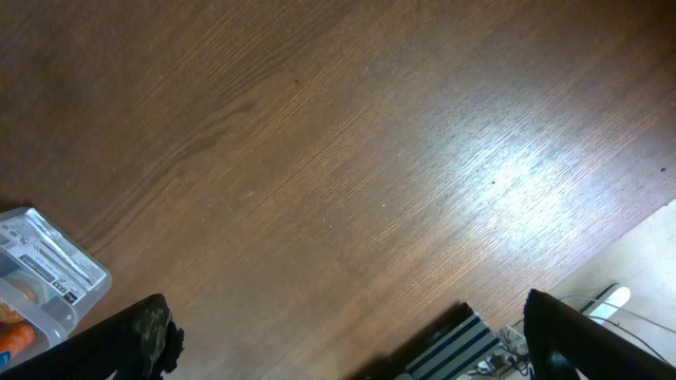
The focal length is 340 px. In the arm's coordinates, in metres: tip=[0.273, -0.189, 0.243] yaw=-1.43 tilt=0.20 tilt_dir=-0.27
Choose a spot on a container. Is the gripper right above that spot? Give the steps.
Container: at (55, 280)
Going straight down, the gripper lands at: (315, 161)
Gap right in the picture ≈ -0.225 m
Gap up in the picture ≈ -0.090 m
Picture right, in the arm's axes = (cos(yaw), sin(yaw)) = (cos(-1.43), sin(-1.43)) = (0.140, -0.990)
Picture up, in the arm's axes = (-sin(yaw), cos(yaw)) = (0.990, 0.140)
Move = gap right × picture right + gap up × picture up = -0.225 × (0.140, -0.990) + (-0.090) × (0.990, 0.140) = (-0.121, 0.210) m
New position = tip + move = (0.273, -0.189) + (-0.121, 0.210) = (0.152, 0.021) m
Distance to move = √((-0.121)² + 0.210²) = 0.242 m
Lined up (within 0.02 m)? 0.242 ≥ 0.02, so no
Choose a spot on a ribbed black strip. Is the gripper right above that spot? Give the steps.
Ribbed black strip: at (470, 325)
Going straight down, the gripper lands at: (315, 161)
Gap right in the picture ≈ 0.176 m
Gap up in the picture ≈ -0.191 m
Picture right, in the arm's axes = (cos(yaw), sin(yaw)) = (cos(-1.43), sin(-1.43)) = (0.140, -0.990)
Picture up, in the arm's axes = (-sin(yaw), cos(yaw)) = (0.990, 0.140)
Move = gap right × picture right + gap up × picture up = 0.176 × (0.140, -0.990) + (-0.191) × (0.990, 0.140) = (-0.164, -0.201) m
New position = tip + move = (0.273, -0.189) + (-0.164, -0.201) = (0.109, -0.390) m
Distance to move = √((-0.164)² + (-0.201)²) = 0.259 m
Lined up (within 0.02 m)? 0.259 ≥ 0.02, so no
